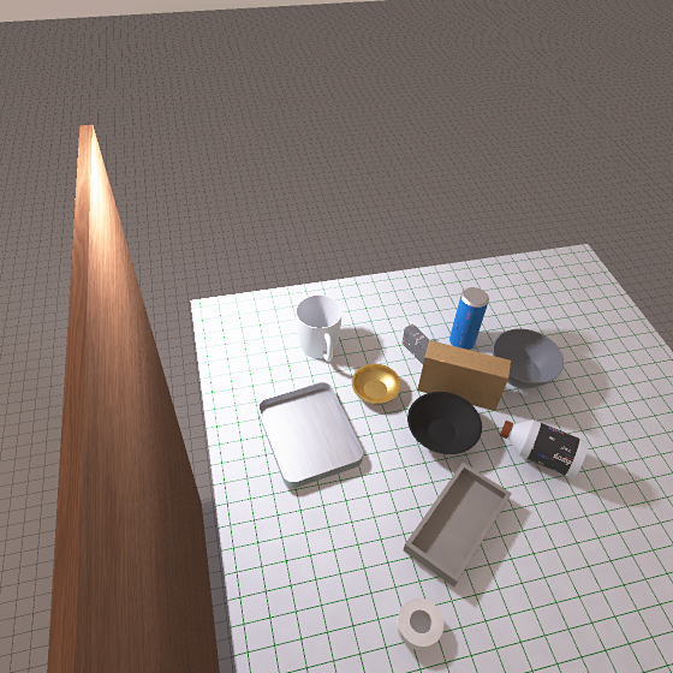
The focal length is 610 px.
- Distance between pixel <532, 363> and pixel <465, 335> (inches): 6
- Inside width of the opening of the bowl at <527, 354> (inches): 5
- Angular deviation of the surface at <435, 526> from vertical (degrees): 89
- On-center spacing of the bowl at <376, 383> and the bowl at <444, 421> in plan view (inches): 6
